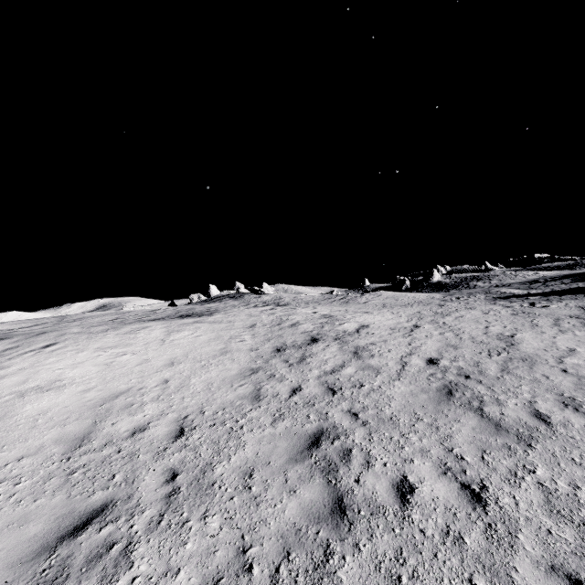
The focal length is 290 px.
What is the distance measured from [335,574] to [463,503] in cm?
231

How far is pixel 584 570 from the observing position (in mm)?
3488

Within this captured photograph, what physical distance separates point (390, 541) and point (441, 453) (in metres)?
2.26

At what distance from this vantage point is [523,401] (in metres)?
7.22

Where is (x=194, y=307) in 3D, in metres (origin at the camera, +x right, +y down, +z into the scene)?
(-10.76, 1.65, 32.03)

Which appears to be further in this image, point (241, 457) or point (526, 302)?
point (526, 302)

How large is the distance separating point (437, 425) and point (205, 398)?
19.6 ft

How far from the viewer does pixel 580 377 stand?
8.26 metres

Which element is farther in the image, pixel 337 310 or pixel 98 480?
pixel 337 310

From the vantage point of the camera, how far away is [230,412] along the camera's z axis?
749 cm

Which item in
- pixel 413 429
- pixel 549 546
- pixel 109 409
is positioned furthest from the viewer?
pixel 109 409

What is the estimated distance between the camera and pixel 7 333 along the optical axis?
2208 cm

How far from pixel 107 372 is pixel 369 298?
2775 centimetres

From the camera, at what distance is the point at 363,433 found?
638 centimetres

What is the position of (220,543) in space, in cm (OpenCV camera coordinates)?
(-101, 355, 414)

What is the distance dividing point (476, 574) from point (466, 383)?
5.65m

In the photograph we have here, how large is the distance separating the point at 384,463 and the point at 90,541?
189 inches

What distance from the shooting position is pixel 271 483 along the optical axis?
5137 mm

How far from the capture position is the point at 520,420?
6.46 m

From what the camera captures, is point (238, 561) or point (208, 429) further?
point (208, 429)

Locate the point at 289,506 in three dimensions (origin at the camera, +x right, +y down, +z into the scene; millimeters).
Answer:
(-51, 3404, 4645)

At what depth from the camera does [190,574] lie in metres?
3.76

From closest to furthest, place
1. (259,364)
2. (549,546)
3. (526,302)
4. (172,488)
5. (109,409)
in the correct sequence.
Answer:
(549,546) < (172,488) < (109,409) < (259,364) < (526,302)
